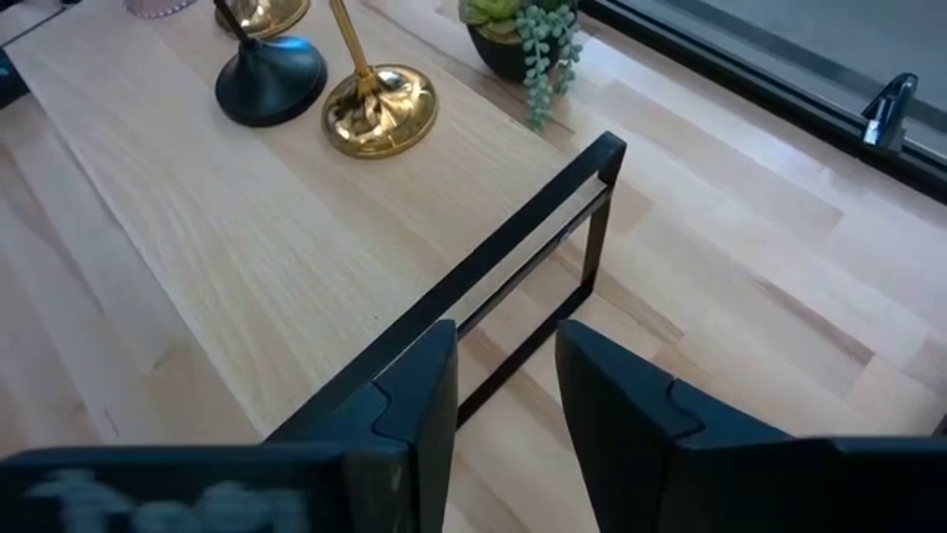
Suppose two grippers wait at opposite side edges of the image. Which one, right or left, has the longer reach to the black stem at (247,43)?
right
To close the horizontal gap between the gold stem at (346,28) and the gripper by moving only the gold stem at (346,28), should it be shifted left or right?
right
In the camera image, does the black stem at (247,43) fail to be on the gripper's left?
no
